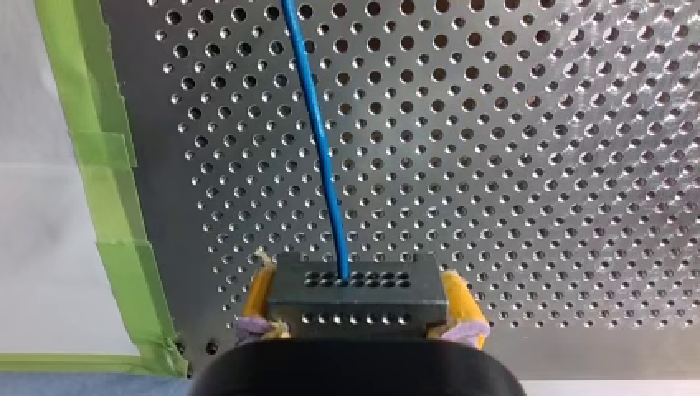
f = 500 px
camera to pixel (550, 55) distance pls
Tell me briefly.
Close to 303 mm.

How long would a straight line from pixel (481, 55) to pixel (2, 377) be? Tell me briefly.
I'd say 542 mm.

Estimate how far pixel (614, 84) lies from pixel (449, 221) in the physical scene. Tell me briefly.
Roughly 138 mm.

